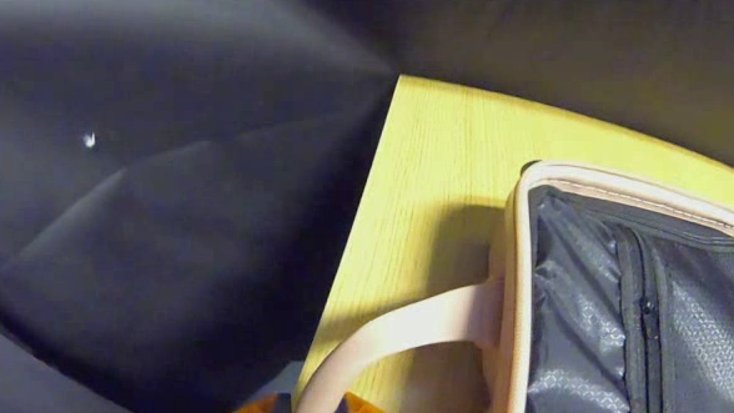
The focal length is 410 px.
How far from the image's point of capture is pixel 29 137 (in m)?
0.25

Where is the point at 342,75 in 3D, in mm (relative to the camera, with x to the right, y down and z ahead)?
(-19, -133, 339)

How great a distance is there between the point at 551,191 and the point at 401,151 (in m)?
0.14

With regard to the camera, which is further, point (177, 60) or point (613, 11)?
point (177, 60)

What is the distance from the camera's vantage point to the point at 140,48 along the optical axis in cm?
25.7

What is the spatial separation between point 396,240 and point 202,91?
0.719ft

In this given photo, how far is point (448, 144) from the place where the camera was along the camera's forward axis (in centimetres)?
31.4

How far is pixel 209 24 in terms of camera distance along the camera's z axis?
264mm

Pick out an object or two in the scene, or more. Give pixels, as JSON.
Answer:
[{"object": "mesh pocket", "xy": [637, 362]}, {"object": "black cloth wall", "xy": [114, 135]}]

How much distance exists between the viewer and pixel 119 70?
26.3 cm

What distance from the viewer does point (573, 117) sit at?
0.34 meters

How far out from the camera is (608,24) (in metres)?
0.23

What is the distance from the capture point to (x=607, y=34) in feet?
0.77

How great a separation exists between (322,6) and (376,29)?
0.05 meters

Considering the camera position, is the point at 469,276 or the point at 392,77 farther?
the point at 392,77

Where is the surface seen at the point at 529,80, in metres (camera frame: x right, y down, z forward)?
(0.149, -0.127, 0.322)

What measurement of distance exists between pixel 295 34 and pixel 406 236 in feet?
0.66
